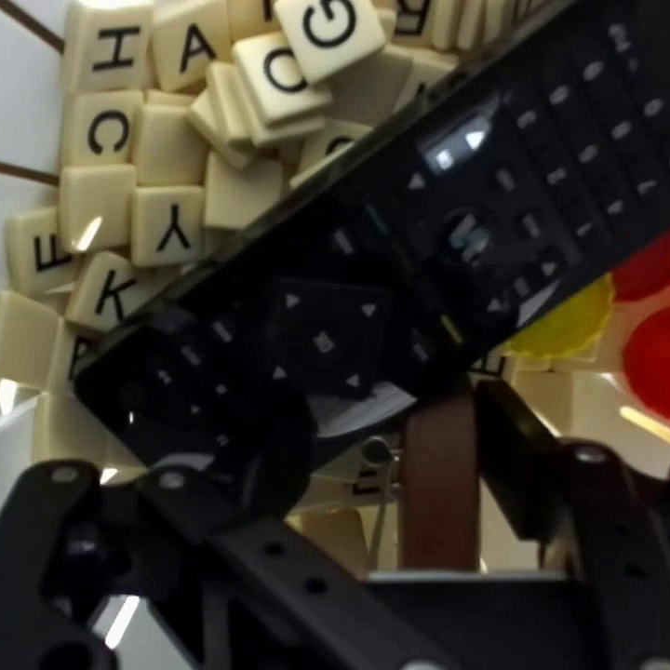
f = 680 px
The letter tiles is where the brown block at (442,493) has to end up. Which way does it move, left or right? Left.
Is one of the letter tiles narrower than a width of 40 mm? Yes.
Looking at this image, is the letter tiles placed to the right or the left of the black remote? Left.
